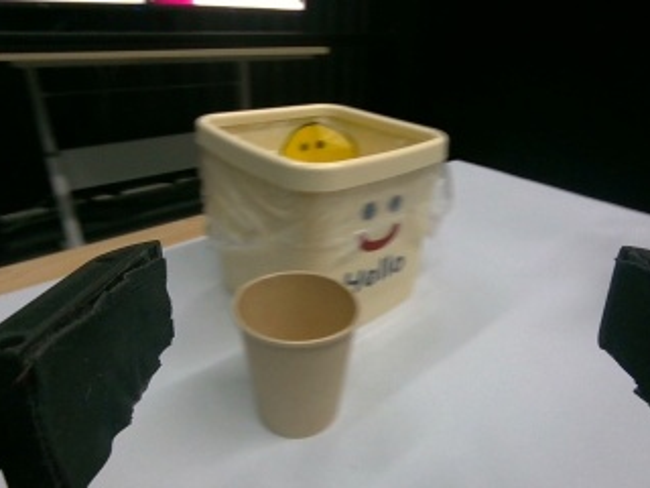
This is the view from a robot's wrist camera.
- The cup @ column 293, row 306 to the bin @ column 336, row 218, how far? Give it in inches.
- 2.5in
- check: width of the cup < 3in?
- yes
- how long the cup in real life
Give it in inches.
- 3.9in
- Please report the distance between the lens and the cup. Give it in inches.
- 11.5in
